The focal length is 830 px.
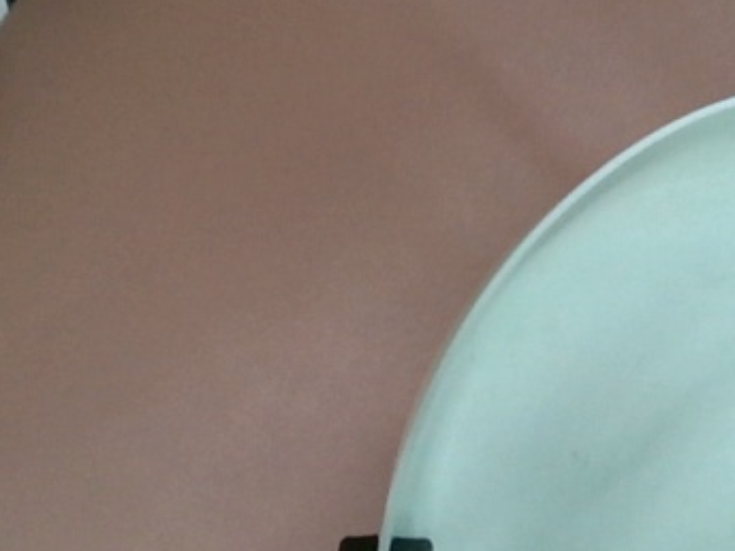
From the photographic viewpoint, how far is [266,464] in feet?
1.30

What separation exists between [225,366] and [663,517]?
10.07 inches

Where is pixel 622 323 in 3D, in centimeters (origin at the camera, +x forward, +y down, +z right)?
(16.2, 1.0, 5.1)

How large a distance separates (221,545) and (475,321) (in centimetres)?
30.8

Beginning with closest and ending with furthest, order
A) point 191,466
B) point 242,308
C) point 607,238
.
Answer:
point 607,238 → point 242,308 → point 191,466

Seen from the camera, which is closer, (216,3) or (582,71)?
(582,71)

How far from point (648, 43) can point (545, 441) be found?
186 millimetres

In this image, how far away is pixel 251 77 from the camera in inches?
14.04

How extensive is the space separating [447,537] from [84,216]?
29.7cm

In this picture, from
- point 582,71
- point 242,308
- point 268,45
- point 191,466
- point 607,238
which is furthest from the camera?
point 191,466

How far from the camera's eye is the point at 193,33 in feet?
1.19

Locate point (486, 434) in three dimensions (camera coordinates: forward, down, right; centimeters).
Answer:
(16.1, 3.1, 2.3)

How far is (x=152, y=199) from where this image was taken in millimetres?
390

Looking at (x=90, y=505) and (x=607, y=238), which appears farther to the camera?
(x=90, y=505)

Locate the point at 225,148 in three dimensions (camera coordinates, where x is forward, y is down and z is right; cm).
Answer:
(36.9, -5.6, -6.1)

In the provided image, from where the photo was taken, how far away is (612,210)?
0.511ft

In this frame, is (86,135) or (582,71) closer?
(582,71)

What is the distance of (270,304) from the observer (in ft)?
1.24

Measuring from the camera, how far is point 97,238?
1.334ft

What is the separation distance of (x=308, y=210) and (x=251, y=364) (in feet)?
0.26

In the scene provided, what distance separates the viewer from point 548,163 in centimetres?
31.6

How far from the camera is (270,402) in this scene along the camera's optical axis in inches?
15.32

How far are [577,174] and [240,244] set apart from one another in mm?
153
